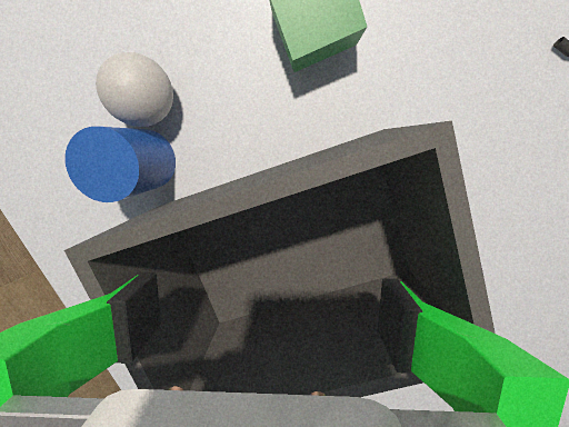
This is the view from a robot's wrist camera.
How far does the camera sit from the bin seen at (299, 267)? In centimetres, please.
21.1
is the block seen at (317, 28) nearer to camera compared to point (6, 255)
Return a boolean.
True
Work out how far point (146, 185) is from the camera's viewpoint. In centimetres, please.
17.0
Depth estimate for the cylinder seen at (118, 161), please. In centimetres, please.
15.4
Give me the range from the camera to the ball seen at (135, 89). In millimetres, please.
154
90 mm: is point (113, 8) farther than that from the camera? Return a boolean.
True
